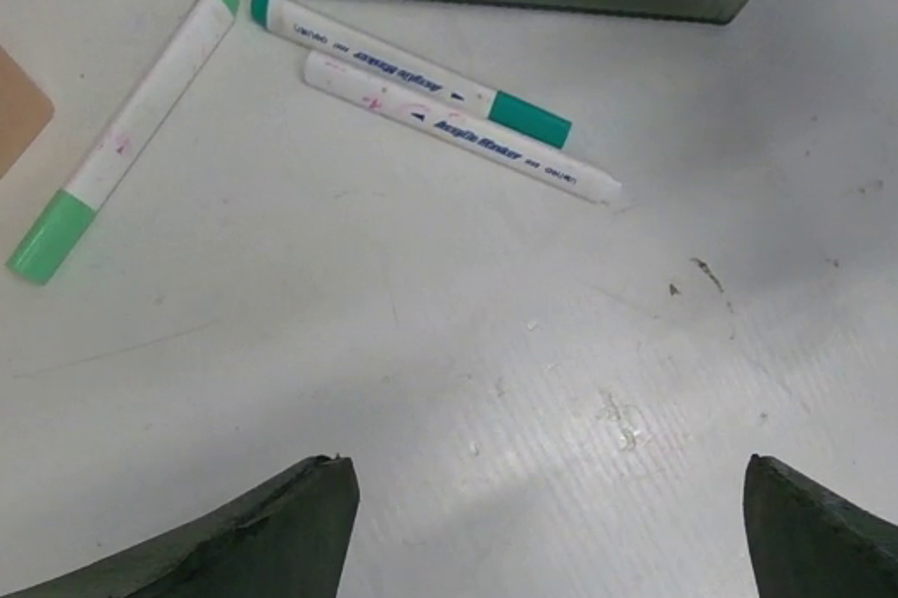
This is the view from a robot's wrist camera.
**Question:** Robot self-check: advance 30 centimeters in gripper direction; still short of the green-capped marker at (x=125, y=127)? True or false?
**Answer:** False.

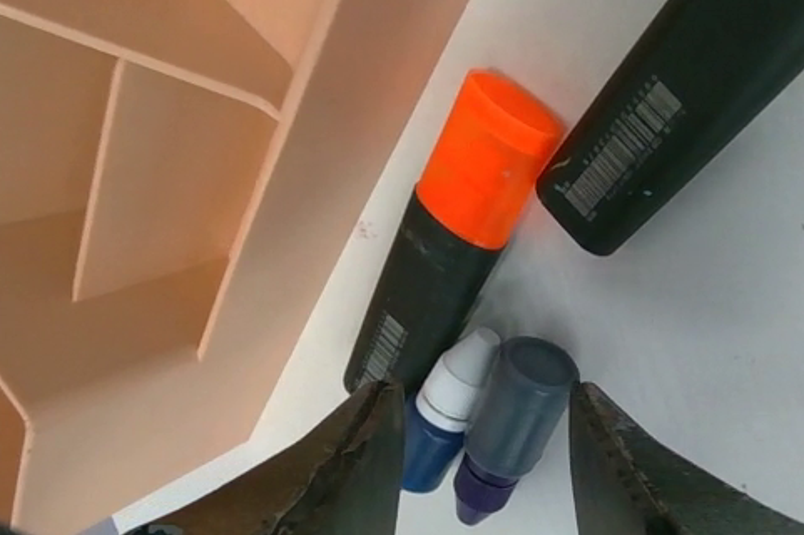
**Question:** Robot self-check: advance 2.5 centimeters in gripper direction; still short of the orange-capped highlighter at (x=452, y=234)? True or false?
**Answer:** True.

